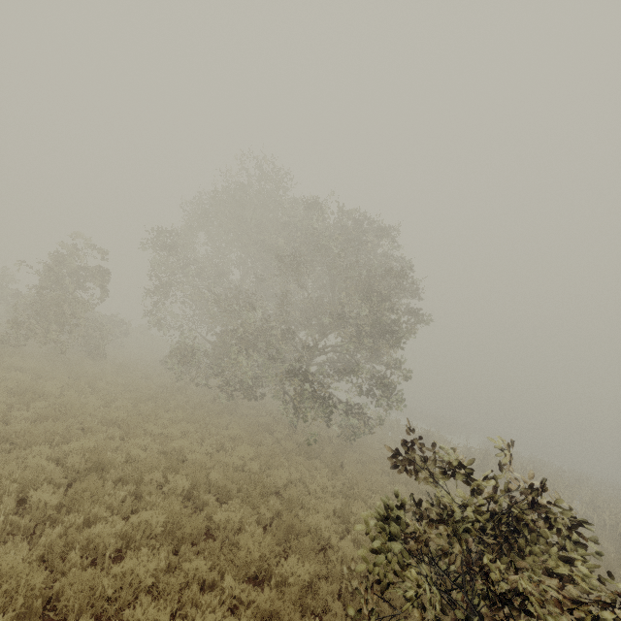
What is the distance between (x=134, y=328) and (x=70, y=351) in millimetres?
17451

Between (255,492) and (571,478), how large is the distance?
1352 inches

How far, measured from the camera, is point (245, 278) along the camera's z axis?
74.7 feet

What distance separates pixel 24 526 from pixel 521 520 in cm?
775

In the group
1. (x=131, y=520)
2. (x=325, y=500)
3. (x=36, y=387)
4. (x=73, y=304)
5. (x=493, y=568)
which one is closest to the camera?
(x=493, y=568)

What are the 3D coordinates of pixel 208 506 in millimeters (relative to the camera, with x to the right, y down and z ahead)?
(-2502, 4779, 7590)

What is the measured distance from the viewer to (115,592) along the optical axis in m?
4.75

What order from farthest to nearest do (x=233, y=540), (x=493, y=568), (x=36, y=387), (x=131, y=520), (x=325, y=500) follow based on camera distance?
(x=36, y=387) → (x=325, y=500) → (x=233, y=540) → (x=131, y=520) → (x=493, y=568)

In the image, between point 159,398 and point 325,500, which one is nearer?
point 325,500

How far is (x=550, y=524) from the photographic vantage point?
13.4 feet

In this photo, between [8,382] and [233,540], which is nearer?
[233,540]

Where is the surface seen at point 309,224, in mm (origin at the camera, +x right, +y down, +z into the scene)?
(-77, -4516, 16328)

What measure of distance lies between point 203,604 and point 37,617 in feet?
6.81

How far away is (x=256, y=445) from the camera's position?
1274 cm

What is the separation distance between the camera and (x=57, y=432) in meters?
8.13

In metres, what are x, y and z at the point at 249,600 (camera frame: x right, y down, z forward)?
(-1.02, 4.88, 5.23)

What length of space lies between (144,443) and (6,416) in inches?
148

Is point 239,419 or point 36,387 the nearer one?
point 36,387

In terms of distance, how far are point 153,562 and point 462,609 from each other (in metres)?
4.53

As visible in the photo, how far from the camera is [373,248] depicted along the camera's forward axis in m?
16.6

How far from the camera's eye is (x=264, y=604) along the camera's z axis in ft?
15.3

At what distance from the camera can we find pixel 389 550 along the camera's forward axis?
15.4ft
